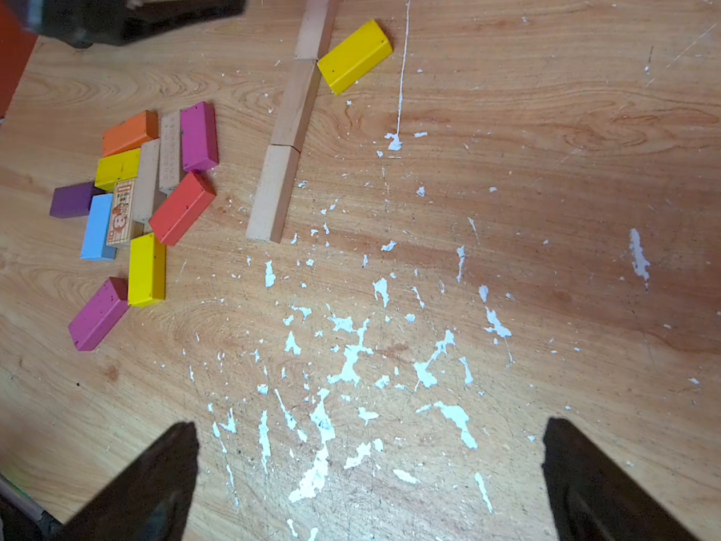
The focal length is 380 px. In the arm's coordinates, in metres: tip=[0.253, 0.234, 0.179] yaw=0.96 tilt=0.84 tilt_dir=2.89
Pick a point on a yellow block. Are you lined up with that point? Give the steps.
Yellow block: pixel (354, 56)
Spot straight below the gripper: (469, 390)
Error right in the picture ≈ -0.075 m
Error up in the picture ≈ 0.241 m
Picture right, in the arm's axes = (cos(yaw), sin(yaw)) = (cos(0.96), sin(0.96)) = (0.574, 0.819)
Picture up, in the arm's axes = (-sin(yaw), cos(yaw)) = (-0.819, 0.574)
Move = error right × picture right + error up × picture up = -0.075 × (0.574, 0.819) + 0.241 × (-0.819, 0.574) = (-0.240, 0.077) m
New position = tip + move = (0.253, 0.234) + (-0.240, 0.077) = (0.013, 0.311) m
Distance to move = √((-0.240)² + 0.077²) = 0.252 m
Lined up (within 0.02 m)? 0.252 ≥ 0.02, so no
